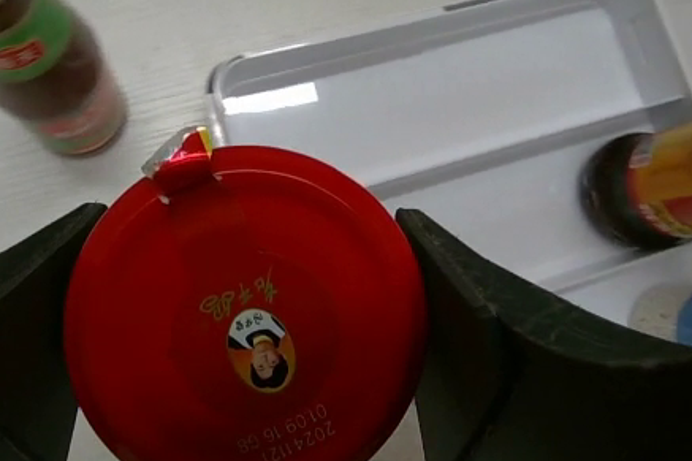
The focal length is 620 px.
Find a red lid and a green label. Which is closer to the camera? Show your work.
Red lid: at (244, 328), depth ≈ 10.9 cm
Green label: at (19, 54), depth ≈ 21.5 cm
Compare the depths: 10.9 < 21.5
Answer: red lid
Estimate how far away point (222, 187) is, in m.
0.11
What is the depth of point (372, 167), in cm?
35.9
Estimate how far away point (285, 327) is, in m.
0.11
